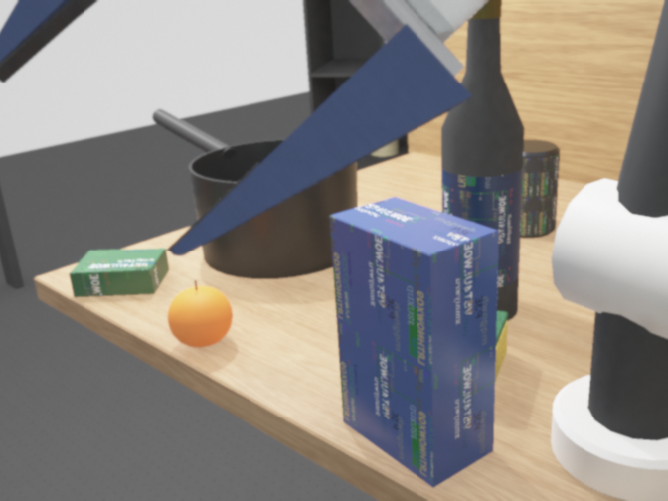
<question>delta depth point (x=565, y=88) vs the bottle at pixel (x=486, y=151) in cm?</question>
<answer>About 44.1 cm.</answer>
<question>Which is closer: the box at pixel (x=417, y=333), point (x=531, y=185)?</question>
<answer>The box at pixel (x=417, y=333).</answer>
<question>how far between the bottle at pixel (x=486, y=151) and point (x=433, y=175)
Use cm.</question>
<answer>About 55.3 cm.</answer>
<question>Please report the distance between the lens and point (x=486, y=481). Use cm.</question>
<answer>About 50.5 cm.</answer>
